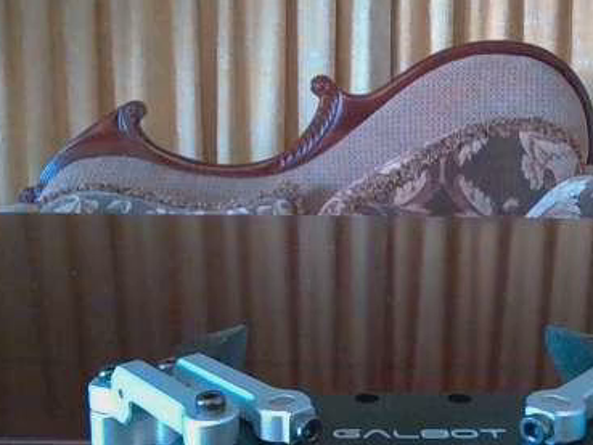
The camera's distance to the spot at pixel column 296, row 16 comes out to 2.3 m.
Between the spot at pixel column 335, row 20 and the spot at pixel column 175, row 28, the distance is 0.6 m.
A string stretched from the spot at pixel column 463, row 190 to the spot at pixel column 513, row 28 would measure 1.0 m.
